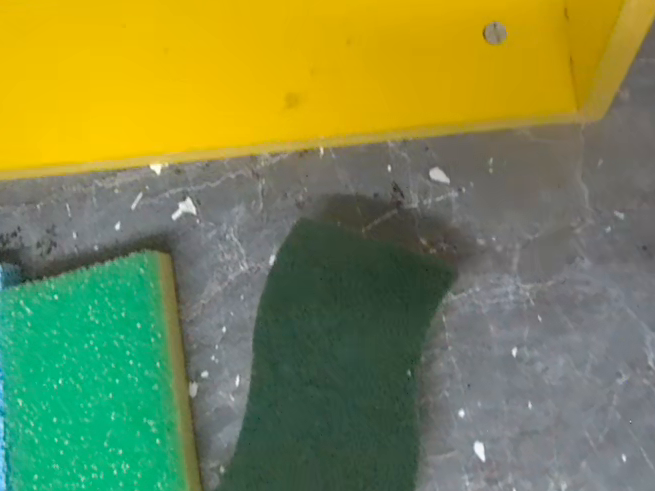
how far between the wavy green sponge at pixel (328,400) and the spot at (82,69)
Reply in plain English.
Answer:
~179 millimetres
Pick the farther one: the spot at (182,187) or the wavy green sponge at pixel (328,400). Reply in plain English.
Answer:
The spot at (182,187).
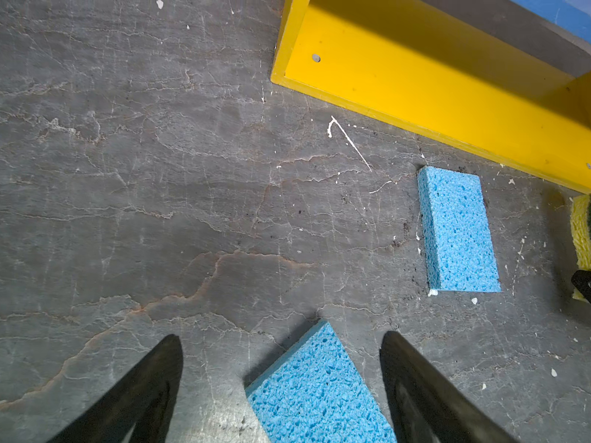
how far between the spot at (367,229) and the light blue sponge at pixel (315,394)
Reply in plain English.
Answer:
~139 millimetres
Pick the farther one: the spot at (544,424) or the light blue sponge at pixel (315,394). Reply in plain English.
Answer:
The spot at (544,424).
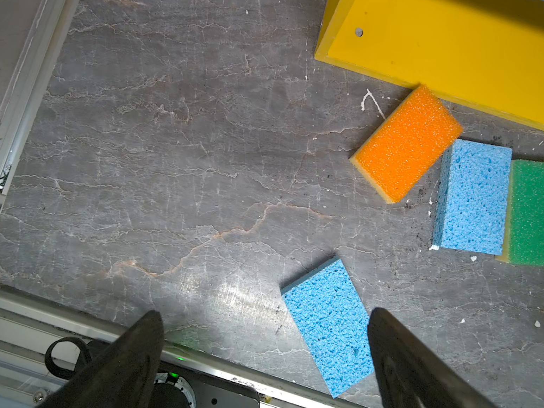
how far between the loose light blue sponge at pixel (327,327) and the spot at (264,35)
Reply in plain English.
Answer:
~321 millimetres
